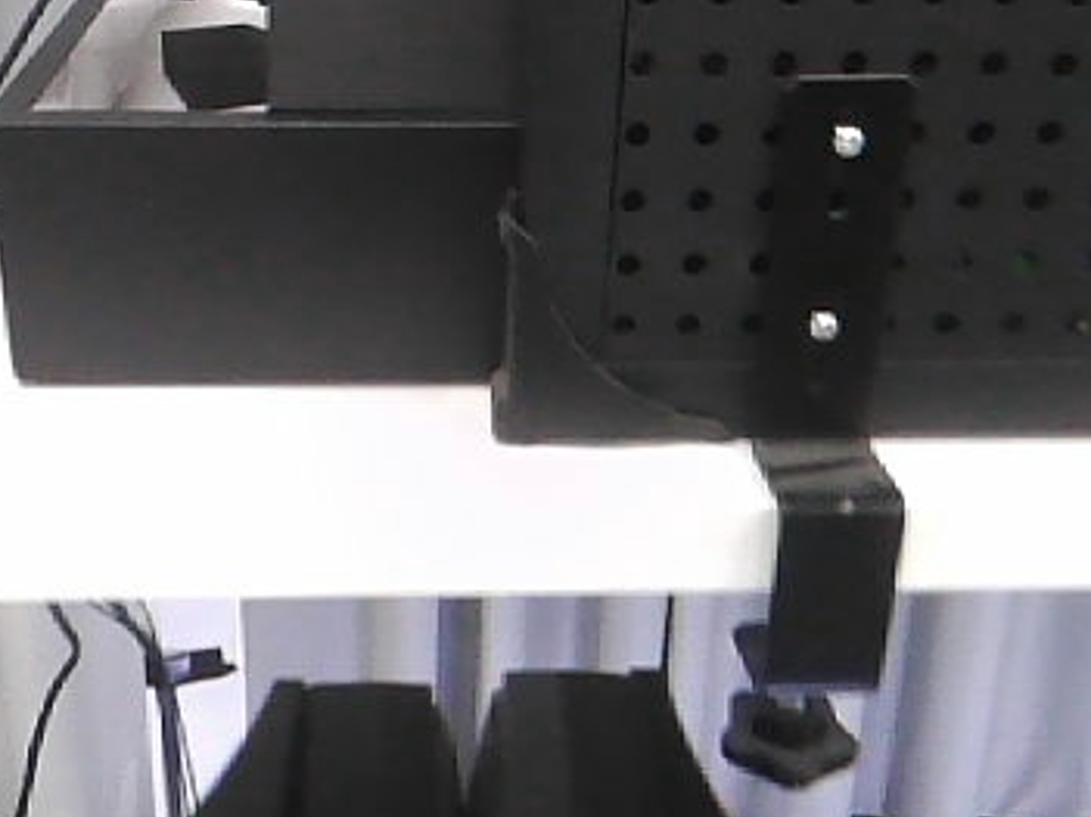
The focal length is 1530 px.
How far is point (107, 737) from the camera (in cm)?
136.4
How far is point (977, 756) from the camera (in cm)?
134.3
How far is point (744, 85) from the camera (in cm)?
35.0
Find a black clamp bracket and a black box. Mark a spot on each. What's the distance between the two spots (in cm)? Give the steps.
Black clamp bracket: at (843, 125), depth ≈ 35.2 cm
Black box: at (178, 243), depth ≈ 39.6 cm
Offset across the image ≈ 16.2 cm
Depth offset = 39.6 - 35.2 = 4.4 cm
Total distance = √(offset across the image² + depth offset²) = √(16.2² + 4.4²) = 16.8 cm
